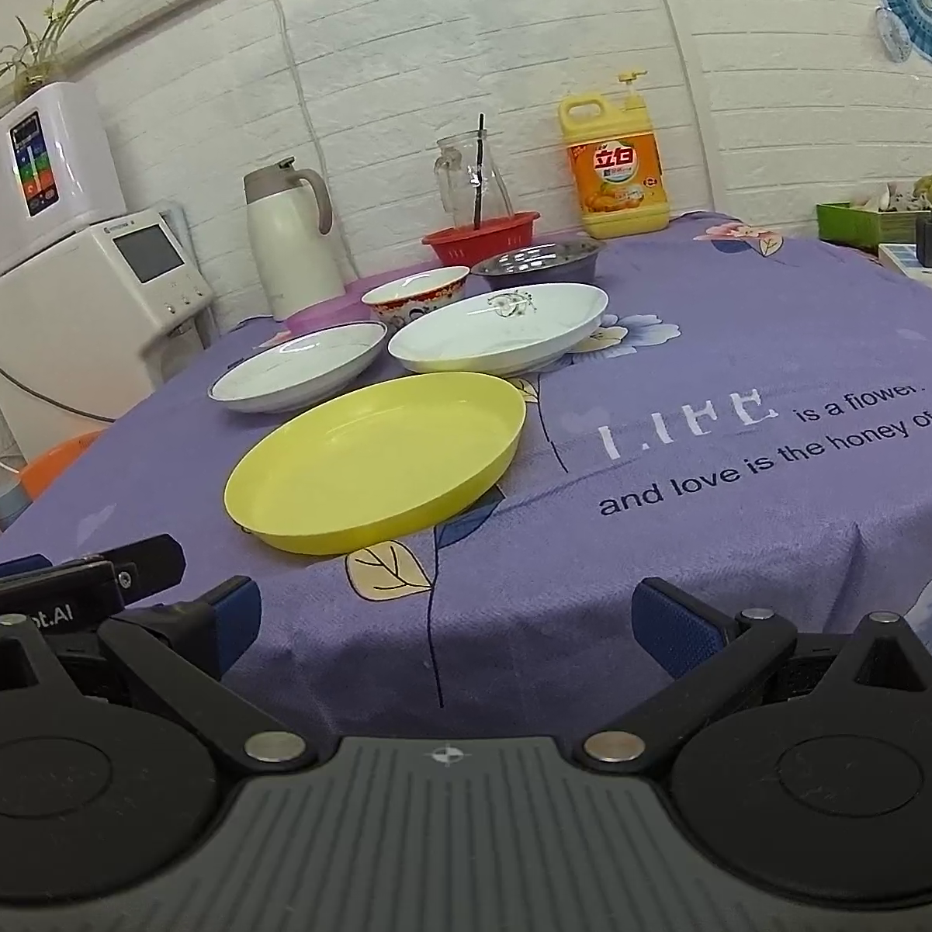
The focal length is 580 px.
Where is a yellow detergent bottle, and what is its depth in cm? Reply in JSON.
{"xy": [611, 143], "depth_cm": 77.7}
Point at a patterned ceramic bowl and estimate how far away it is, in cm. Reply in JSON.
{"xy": [400, 301], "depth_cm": 52.5}
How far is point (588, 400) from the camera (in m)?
0.340
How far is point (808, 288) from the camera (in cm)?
42.4
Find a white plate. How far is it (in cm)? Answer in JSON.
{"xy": [469, 329], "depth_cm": 50.8}
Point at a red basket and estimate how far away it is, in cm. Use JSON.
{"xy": [460, 244], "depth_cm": 79.6}
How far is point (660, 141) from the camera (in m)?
0.866
